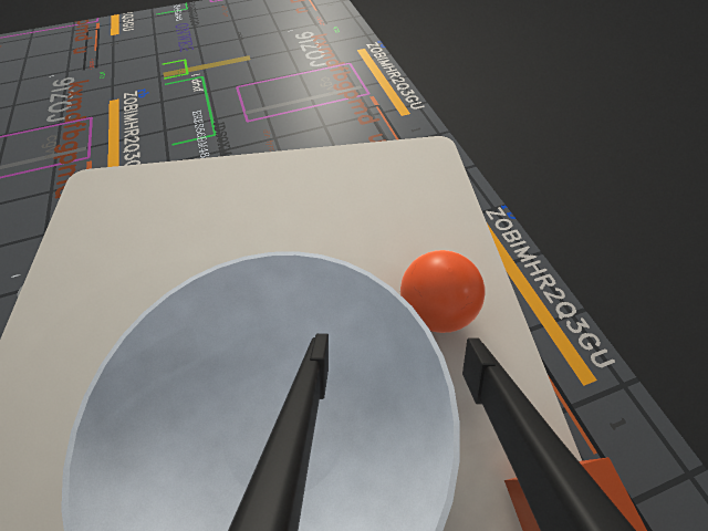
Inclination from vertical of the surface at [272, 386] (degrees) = 90 degrees
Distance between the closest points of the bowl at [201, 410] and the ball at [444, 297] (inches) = 0.5 in
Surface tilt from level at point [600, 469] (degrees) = 0 degrees
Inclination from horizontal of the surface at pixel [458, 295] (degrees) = 35 degrees
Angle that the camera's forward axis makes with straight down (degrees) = 32 degrees
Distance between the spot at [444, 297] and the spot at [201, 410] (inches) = 6.7 in
